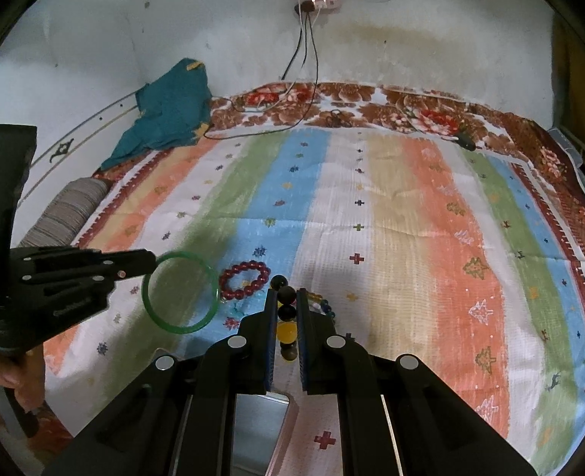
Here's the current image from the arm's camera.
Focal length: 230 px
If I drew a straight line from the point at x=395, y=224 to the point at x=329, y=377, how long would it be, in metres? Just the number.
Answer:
0.327
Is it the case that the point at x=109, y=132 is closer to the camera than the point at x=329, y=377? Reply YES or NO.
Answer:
NO
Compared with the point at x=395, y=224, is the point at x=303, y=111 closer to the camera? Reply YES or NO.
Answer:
NO
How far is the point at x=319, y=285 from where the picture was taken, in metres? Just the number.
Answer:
0.293
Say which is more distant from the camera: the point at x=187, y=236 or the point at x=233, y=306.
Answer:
point at x=187, y=236
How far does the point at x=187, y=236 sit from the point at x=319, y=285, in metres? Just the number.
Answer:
0.245
